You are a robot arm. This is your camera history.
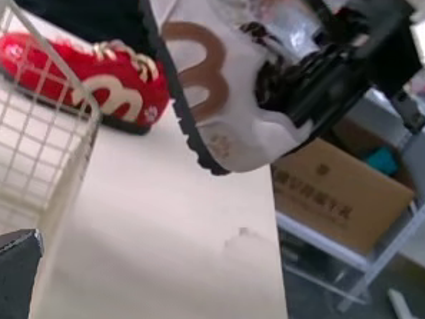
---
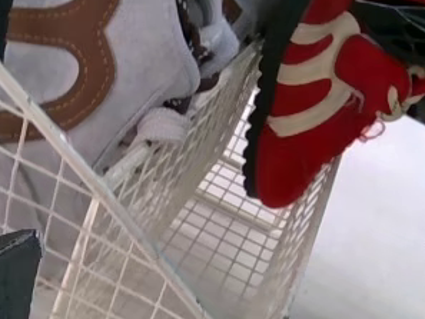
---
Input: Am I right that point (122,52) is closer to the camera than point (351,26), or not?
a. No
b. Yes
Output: b.
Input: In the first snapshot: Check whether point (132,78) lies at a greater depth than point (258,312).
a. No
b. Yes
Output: b.
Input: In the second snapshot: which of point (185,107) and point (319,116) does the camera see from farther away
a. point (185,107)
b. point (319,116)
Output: b.
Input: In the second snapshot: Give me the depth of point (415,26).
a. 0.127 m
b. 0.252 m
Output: b.
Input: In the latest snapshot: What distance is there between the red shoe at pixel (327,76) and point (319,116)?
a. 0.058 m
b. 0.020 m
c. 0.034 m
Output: b.
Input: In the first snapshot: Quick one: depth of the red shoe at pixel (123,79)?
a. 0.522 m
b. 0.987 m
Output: a.
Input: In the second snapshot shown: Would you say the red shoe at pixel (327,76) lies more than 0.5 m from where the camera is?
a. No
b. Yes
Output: a.
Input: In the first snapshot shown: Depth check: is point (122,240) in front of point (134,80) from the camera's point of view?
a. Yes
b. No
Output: a.
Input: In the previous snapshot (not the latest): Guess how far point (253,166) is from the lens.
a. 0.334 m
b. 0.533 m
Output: a.
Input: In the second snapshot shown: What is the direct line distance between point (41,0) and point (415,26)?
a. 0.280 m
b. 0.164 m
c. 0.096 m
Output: b.
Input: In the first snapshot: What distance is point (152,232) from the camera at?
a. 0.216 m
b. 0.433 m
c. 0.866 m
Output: b.
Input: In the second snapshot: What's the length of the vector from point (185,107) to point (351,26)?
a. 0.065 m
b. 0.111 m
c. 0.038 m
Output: b.
